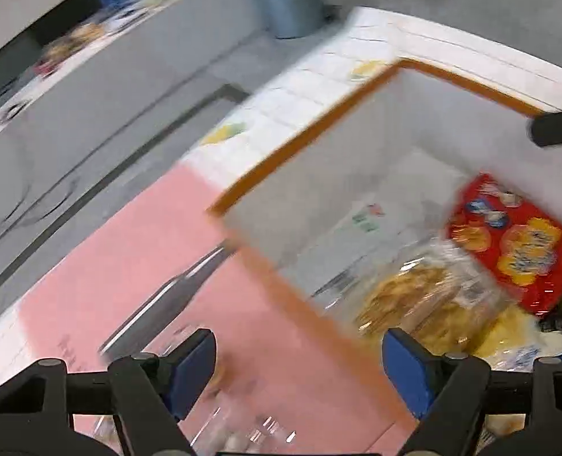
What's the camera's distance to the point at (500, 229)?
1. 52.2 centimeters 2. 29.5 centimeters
2. 29.5 centimeters
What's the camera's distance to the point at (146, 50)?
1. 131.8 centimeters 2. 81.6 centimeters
1. 131.8 centimeters
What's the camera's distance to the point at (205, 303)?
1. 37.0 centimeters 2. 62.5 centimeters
1. 37.0 centimeters
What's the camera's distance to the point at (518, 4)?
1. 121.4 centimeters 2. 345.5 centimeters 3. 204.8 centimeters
1. 121.4 centimeters
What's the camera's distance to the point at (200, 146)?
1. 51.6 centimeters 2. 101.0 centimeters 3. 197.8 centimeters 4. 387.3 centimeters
1. 51.6 centimeters
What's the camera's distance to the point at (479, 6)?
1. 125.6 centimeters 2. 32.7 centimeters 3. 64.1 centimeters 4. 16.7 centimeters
1. 125.6 centimeters
